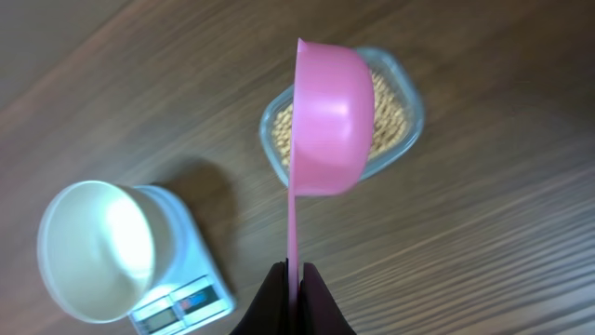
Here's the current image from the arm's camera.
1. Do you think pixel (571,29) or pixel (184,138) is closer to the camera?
pixel (571,29)
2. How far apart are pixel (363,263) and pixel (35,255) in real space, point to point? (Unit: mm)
~553 mm
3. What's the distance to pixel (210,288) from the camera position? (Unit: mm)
~404 mm
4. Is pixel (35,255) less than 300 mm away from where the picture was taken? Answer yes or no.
no
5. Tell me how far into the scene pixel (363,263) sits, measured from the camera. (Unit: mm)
~371 mm
